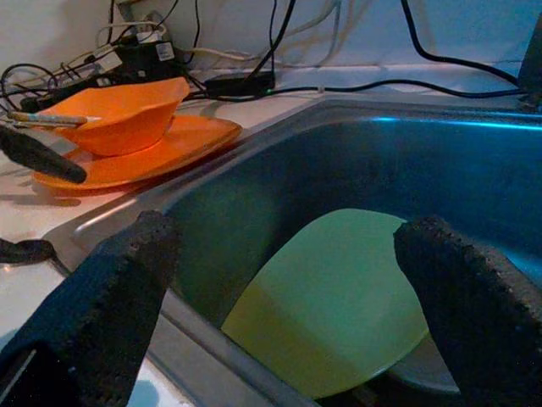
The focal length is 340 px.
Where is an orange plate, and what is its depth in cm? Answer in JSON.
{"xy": [192, 136], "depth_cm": 44.8}
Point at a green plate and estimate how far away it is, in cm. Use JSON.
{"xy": [328, 315], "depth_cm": 31.0}
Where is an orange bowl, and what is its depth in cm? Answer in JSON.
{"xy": [134, 114], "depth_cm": 36.6}
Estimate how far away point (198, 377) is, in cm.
15.4
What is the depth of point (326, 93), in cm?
56.3
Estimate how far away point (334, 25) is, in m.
0.527
